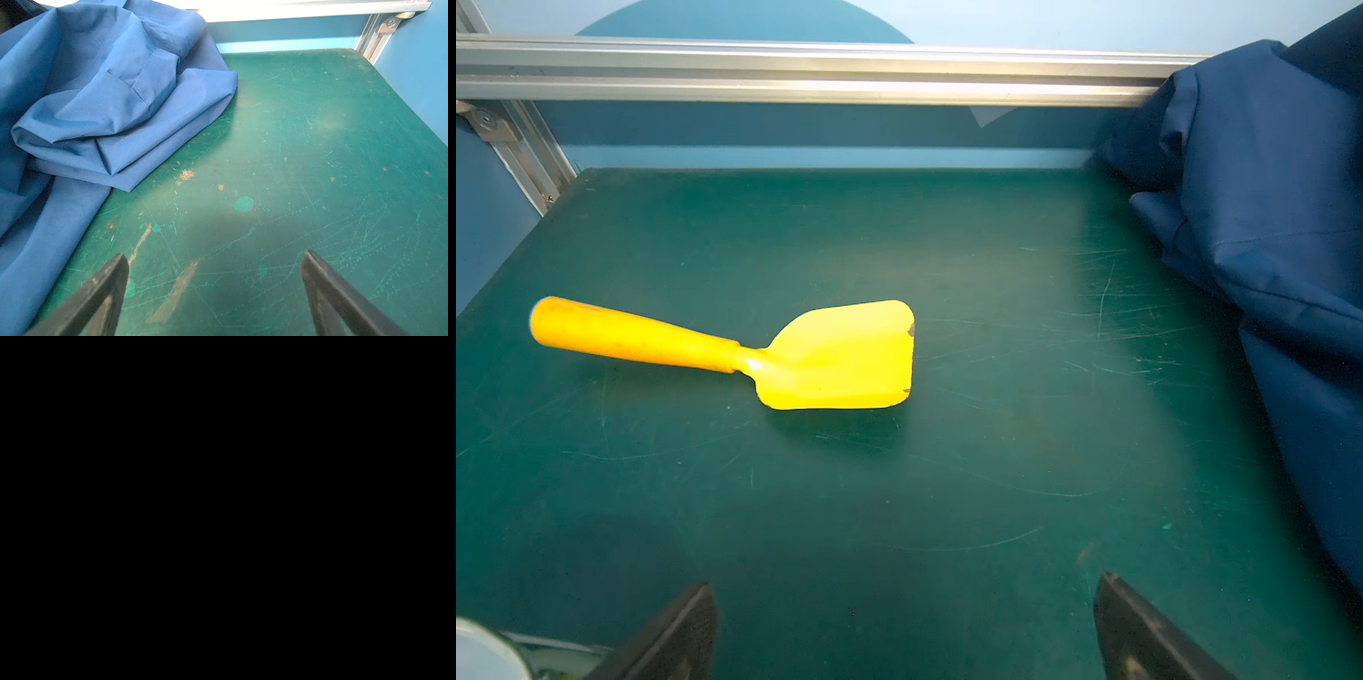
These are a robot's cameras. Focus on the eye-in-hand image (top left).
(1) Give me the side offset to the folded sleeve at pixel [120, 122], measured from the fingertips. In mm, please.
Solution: Left: 93 mm
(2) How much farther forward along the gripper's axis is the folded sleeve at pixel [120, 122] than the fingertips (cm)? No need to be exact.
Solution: Approximately 13 cm
